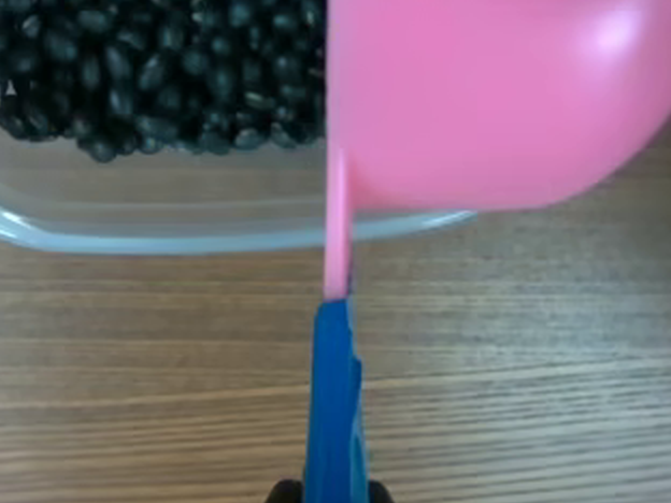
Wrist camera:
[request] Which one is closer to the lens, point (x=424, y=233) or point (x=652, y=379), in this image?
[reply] Point (x=424, y=233), I think.
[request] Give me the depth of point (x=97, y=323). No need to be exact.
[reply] Maybe 26 cm.
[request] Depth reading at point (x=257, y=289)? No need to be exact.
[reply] I'd say 26 cm.
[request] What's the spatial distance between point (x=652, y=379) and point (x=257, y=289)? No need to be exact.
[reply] They're about 18 cm apart.
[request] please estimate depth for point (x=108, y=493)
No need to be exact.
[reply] I'd say 30 cm.
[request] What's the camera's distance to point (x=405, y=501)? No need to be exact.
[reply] 32 cm, roughly.
